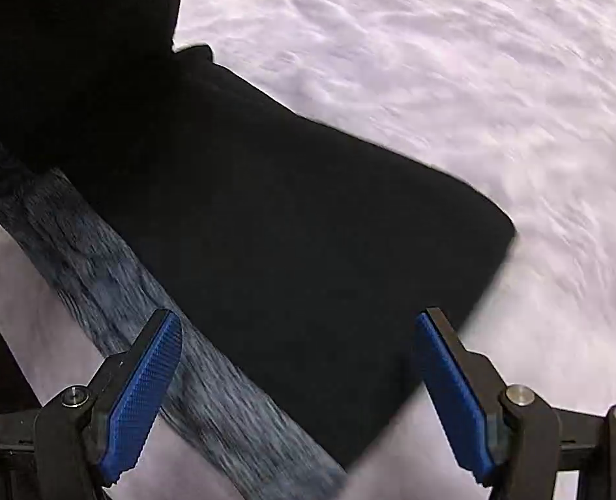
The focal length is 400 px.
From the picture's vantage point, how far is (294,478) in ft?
0.496

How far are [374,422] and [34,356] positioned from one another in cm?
20.4

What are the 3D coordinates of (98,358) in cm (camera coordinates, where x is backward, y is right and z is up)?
(-19.9, -11.7, -6.4)

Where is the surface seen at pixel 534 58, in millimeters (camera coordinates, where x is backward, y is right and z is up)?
(-291, 209, 168)

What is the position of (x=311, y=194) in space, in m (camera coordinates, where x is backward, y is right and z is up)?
(-0.217, 0.002, 0.030)

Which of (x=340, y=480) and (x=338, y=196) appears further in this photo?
(x=338, y=196)

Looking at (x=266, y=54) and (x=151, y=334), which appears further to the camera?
(x=266, y=54)

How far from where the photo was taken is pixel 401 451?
15.8 cm

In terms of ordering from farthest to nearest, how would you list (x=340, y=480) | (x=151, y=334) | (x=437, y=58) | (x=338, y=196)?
(x=437, y=58), (x=338, y=196), (x=340, y=480), (x=151, y=334)

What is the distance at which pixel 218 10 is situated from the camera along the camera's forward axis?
1.277 ft

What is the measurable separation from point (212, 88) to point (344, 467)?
256mm

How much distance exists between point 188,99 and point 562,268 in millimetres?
268

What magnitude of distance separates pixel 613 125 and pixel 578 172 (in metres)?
0.078

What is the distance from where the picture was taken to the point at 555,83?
10.65 inches

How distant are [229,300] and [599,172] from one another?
25.1 cm

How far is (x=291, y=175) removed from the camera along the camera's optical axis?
0.225 m

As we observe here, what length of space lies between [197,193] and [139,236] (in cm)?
4.2

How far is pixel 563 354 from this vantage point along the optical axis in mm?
167

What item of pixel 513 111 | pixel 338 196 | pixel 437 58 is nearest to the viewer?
pixel 338 196

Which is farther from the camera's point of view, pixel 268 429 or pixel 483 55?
pixel 483 55

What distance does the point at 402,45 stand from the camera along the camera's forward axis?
0.313 m

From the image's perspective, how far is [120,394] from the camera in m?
0.078

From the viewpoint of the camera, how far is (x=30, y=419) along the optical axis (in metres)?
0.069
